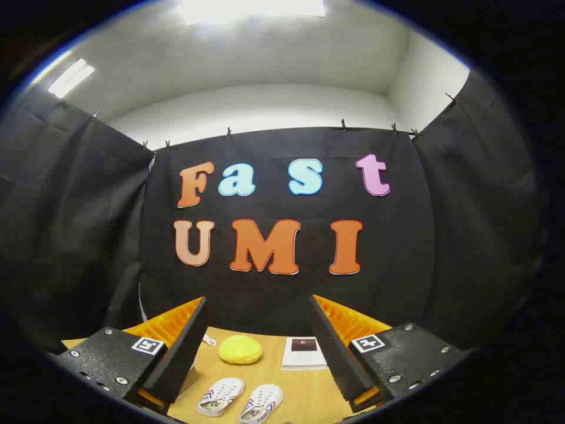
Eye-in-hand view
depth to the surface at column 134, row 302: 85.8 cm
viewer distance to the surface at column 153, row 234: 110.2 cm
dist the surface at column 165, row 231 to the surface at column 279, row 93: 184.4 cm
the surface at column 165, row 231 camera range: 109.8 cm
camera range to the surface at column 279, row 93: 168.1 cm
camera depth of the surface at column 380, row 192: 96.4 cm
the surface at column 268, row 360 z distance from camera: 52.2 cm
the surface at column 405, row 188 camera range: 94.3 cm
